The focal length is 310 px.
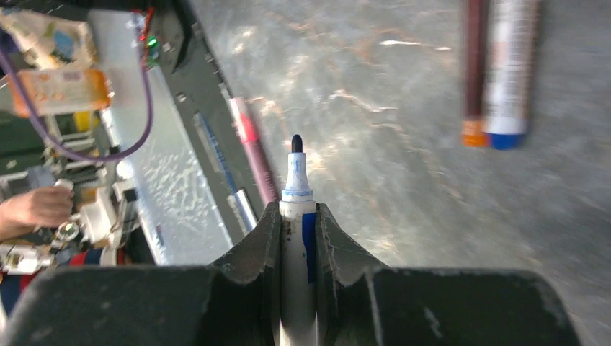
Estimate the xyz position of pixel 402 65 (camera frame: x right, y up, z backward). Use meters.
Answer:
(0.048, 0.052, -0.150)

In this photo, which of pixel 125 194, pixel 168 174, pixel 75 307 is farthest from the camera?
pixel 125 194

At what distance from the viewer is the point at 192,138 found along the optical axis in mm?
364

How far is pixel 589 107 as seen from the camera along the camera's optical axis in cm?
10.4

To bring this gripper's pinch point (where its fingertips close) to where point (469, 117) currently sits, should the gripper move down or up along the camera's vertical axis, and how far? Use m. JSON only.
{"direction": "up", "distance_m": 0.040}

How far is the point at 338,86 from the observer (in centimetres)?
18.4

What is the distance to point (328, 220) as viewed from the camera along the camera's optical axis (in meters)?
0.12

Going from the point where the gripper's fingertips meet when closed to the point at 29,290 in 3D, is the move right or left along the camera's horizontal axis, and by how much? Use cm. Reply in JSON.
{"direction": "left", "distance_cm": 2.8}

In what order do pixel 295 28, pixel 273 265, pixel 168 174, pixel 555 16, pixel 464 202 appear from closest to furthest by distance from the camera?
pixel 273 265, pixel 555 16, pixel 464 202, pixel 295 28, pixel 168 174

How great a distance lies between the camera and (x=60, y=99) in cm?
55.4

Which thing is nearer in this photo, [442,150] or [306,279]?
[306,279]

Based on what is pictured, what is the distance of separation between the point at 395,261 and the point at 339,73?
0.378 feet

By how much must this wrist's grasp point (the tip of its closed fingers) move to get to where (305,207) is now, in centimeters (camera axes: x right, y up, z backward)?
(0.2, 0.3, 2.3)

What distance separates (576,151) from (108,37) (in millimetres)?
651

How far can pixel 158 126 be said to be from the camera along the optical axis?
44.9 cm

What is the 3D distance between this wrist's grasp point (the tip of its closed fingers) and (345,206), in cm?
6.2

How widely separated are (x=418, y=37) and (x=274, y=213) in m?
0.10

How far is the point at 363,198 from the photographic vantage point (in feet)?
0.63

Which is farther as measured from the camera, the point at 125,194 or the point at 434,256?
the point at 125,194

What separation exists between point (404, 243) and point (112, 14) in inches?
21.84

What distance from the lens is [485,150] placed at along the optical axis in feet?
0.43

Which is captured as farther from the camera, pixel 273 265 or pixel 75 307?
pixel 273 265

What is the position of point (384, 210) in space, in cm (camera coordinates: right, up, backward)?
(4.7, -2.1, -18.1)

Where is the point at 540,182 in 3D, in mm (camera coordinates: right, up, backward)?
(92, -3, -120)

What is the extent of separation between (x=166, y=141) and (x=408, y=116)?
378 mm

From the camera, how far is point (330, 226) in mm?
110

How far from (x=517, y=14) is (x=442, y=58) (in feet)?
0.11
